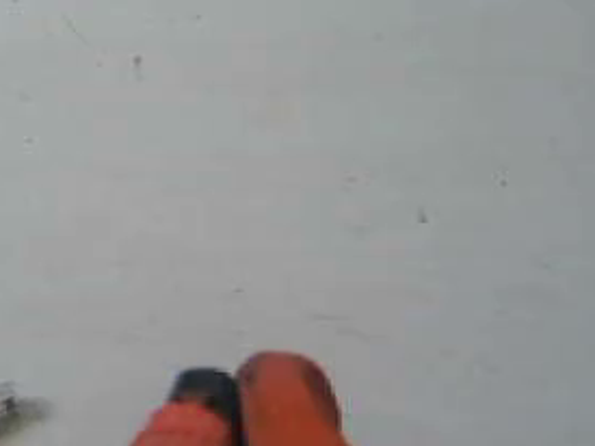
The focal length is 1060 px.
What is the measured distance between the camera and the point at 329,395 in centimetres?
34.1

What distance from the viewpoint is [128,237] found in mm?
415

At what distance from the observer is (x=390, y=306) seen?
0.379 m

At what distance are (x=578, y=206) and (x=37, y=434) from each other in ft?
0.712

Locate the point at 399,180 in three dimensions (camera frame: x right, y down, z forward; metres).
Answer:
(0.041, -0.017, 0.435)

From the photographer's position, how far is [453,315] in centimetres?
37.3

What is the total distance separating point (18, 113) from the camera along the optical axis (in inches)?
19.28

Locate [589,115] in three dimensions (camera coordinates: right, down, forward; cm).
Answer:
(12.4, -4.6, 46.3)

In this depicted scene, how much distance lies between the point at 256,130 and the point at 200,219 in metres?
0.065

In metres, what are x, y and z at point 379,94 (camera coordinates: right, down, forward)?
(0.037, -0.059, 0.486)

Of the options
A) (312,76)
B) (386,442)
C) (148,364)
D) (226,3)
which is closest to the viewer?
(386,442)

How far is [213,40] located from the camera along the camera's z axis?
53.5cm

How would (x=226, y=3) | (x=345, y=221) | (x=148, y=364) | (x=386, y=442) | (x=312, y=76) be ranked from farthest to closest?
1. (x=226, y=3)
2. (x=312, y=76)
3. (x=345, y=221)
4. (x=148, y=364)
5. (x=386, y=442)

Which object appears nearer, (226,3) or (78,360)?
(78,360)

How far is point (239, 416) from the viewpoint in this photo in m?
0.103

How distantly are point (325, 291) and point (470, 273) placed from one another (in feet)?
0.172

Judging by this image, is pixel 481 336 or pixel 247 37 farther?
pixel 247 37

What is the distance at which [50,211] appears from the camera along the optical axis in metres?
0.431

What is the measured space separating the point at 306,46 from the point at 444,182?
0.424 ft

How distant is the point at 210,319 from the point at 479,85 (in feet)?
0.609

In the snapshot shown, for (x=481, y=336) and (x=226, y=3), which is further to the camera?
(x=226, y=3)

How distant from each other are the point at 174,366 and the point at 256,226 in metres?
0.077

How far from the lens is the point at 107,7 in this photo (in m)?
0.571
